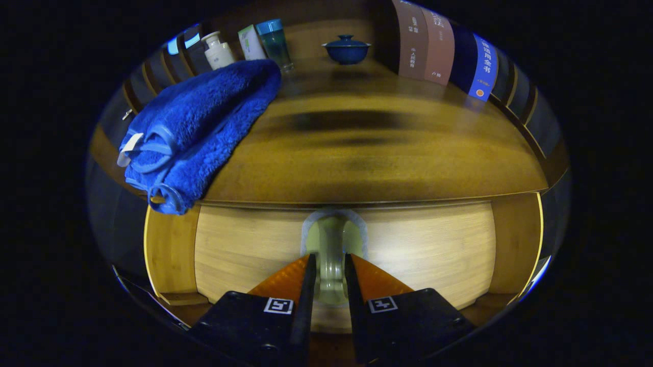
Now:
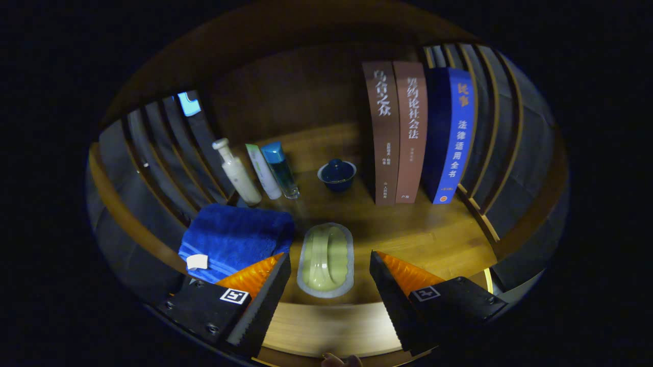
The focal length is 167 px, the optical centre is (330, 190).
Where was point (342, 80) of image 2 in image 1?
out of view
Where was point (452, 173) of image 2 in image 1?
[486, 68]
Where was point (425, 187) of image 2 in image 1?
[454, 82]
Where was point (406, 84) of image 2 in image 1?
out of view
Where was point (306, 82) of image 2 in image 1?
out of view
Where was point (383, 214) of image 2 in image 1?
[411, 84]
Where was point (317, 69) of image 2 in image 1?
out of view
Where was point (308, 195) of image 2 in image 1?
[304, 69]
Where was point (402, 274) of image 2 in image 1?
on the gripper
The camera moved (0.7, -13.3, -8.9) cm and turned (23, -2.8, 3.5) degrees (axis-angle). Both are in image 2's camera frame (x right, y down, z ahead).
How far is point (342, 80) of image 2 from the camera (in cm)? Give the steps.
Same point in image 1: out of view, so can't triangulate
Depth ≈ 26.3 cm
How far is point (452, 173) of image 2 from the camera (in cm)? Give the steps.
Same point in image 1: (486, 68)
Lens distortion: too large to triangulate
Depth ≈ 21.0 cm
